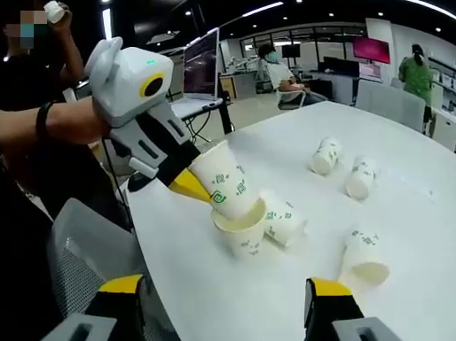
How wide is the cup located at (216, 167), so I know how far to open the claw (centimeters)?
about 4.7 cm
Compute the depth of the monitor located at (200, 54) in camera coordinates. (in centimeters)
about 54.6 cm
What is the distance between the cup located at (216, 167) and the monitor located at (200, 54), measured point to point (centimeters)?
about 58.8 cm
